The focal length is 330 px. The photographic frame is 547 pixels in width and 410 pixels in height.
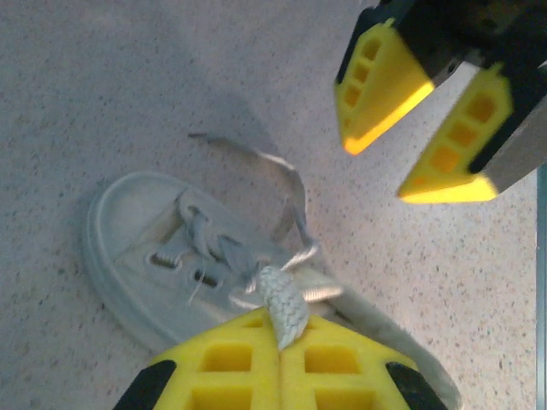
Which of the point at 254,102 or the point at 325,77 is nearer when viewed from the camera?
the point at 254,102

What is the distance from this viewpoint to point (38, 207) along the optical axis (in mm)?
244

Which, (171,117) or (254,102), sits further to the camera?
(254,102)

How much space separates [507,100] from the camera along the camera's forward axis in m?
0.12

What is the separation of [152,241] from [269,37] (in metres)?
0.34

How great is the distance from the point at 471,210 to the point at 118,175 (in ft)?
1.14

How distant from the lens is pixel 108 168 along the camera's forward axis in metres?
0.28

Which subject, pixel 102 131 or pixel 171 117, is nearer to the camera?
pixel 102 131

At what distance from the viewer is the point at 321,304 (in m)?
0.18

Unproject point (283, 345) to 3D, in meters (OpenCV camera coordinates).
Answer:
(0.002, 0.029, 0.068)

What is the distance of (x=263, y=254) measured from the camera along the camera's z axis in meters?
0.18

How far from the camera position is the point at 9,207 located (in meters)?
0.24

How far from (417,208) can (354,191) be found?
6.8cm

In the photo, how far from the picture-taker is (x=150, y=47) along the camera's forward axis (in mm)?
365

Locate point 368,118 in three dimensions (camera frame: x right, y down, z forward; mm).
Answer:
(50, -45, 175)

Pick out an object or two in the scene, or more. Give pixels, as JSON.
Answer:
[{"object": "braided white lace", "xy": [285, 306]}]

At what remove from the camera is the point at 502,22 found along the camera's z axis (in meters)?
0.13

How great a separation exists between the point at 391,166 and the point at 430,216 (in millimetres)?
65
